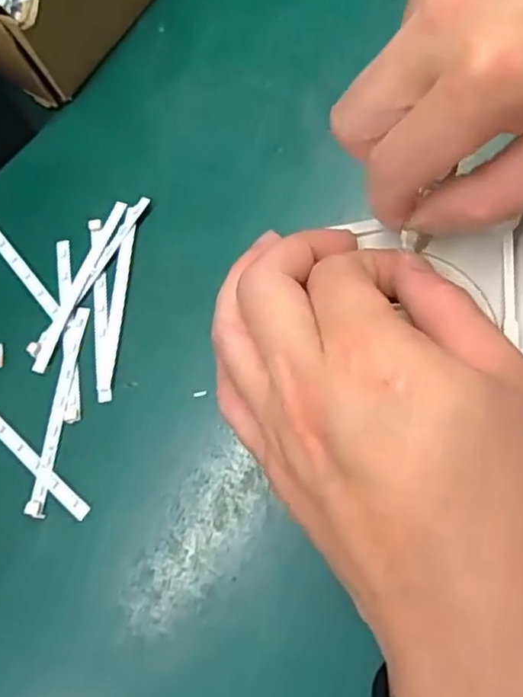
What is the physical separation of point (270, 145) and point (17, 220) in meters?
0.134

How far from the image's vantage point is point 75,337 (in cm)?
29.8

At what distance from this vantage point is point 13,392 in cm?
29.4

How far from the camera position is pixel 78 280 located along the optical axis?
301mm

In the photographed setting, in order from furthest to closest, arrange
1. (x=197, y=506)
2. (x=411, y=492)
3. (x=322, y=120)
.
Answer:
(x=322, y=120)
(x=197, y=506)
(x=411, y=492)

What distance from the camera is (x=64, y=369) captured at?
0.294 metres

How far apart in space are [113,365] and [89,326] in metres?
0.023

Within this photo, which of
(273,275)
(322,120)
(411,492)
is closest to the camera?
(411,492)

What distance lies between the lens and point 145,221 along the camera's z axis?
303mm

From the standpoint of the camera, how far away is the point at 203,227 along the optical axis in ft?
0.986

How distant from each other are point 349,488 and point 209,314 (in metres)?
0.138

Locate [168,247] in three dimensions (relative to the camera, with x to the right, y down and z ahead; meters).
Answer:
(-0.045, -0.051, 0.300)

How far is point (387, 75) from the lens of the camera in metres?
0.177

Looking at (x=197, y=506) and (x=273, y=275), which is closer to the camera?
(x=273, y=275)

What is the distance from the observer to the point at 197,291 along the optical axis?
294mm

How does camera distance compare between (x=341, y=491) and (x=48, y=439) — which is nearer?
(x=341, y=491)

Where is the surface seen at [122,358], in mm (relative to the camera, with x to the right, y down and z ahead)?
(-62, 2, 293)

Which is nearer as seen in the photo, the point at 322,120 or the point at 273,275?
the point at 273,275

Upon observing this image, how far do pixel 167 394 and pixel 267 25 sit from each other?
0.690ft

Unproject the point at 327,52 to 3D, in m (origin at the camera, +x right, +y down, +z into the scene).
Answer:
(0.036, -0.165, 0.312)

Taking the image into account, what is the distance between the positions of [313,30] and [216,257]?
14.5 centimetres

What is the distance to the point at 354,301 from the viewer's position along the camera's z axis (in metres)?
0.185

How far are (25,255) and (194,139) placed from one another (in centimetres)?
10.2
